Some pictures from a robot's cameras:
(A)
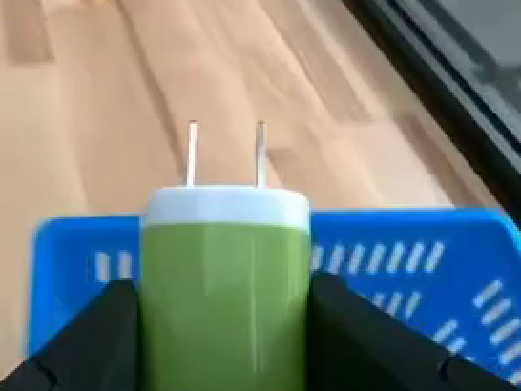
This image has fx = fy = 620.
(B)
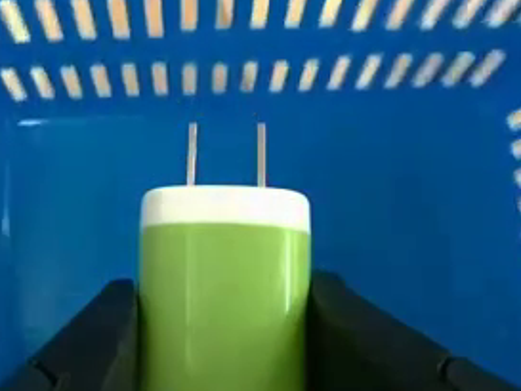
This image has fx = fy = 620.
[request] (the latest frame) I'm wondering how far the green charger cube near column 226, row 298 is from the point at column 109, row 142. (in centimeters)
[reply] Roughly 7.2 cm.
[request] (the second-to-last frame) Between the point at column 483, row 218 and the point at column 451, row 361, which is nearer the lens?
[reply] Pretty sure it's the point at column 451, row 361.
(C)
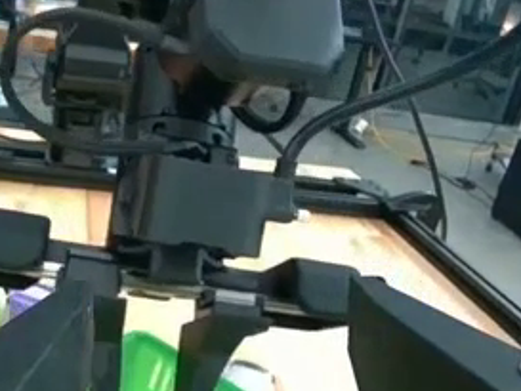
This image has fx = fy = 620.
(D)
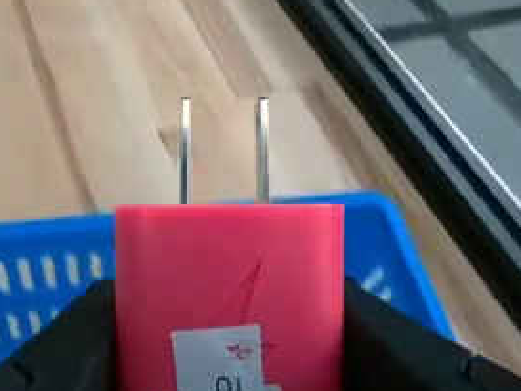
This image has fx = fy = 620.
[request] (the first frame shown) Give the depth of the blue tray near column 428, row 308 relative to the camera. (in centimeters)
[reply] 23.4 cm from the camera.
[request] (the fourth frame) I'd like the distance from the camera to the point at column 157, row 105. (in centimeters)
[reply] Its depth is about 28.6 cm.
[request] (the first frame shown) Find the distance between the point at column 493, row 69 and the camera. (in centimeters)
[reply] I'd estimate 188.9 cm.
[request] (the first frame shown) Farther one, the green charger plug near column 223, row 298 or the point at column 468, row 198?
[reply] The point at column 468, row 198 is further.
